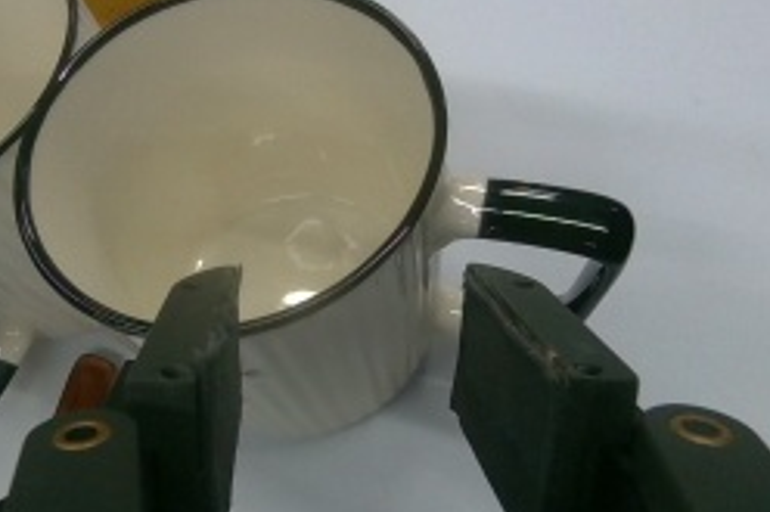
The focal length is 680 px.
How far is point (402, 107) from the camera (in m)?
0.149
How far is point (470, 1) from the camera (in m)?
0.260
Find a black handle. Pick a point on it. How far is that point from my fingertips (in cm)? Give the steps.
Where the fingertips would meet: at (344, 323), depth ≈ 11.2 cm
Black handle: at (563, 218), depth ≈ 12.9 cm
Ahead = object depth − fingertip depth = 12.9 − 11.2 = 1.7 cm
Right of the fingertips ≈ 4.3 cm
Down from the fingertips ≈ -1.9 cm
Distance = √(ahead² + right² + down²) = √(1.7² + 4.3² + (-1.9)²) = 5.0 cm
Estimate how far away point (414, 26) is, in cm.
26.0
